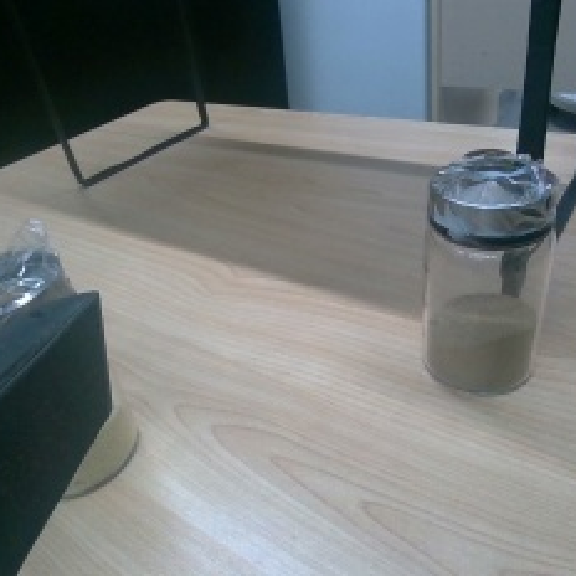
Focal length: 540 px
Estimate the physical length of the leg-side jar at x=492, y=276 from the picture. (Unit: centimetres) Leave out the unit.
13.1

Let me know whether the leg-side jar at x=492, y=276 exceeds 10cm in width. Reply YES or NO.
NO

How far from the camera would you say the leg-side jar at x=492, y=276 is? (Unit: centimetres) Leave out the unit.
25.9

